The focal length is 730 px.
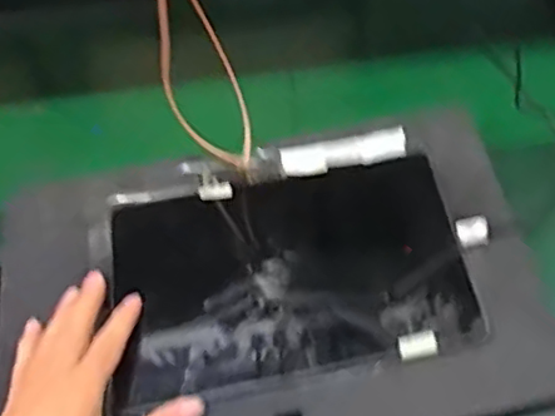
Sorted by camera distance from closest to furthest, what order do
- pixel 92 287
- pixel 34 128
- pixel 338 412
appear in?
pixel 338 412, pixel 92 287, pixel 34 128

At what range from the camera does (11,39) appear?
0.869m

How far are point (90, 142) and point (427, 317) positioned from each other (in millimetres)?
377

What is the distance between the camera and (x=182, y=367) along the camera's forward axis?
0.498 metres

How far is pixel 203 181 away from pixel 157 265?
85mm

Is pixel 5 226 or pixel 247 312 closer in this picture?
pixel 247 312

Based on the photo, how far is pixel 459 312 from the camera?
0.500m

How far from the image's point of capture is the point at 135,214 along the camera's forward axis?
0.577m

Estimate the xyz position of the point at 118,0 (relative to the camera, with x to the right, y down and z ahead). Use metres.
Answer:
(-0.188, -0.246, 0.871)

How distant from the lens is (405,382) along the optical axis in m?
0.483

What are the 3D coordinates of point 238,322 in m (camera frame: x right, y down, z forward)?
(-0.026, 0.079, 0.511)

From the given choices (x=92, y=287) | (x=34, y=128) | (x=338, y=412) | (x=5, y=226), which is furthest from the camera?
(x=34, y=128)

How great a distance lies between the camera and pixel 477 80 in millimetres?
634

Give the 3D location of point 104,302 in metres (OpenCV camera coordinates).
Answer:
(-0.119, 0.065, 0.519)

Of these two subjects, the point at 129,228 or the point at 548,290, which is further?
the point at 129,228

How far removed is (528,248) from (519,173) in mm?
63

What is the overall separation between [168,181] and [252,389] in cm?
19.4

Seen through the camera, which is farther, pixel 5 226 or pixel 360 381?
pixel 5 226

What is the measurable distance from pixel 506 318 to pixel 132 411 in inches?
10.24

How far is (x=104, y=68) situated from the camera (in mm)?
914

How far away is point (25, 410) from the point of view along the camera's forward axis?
1.492 feet

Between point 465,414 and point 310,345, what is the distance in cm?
11.1

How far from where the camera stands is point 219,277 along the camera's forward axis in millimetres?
532
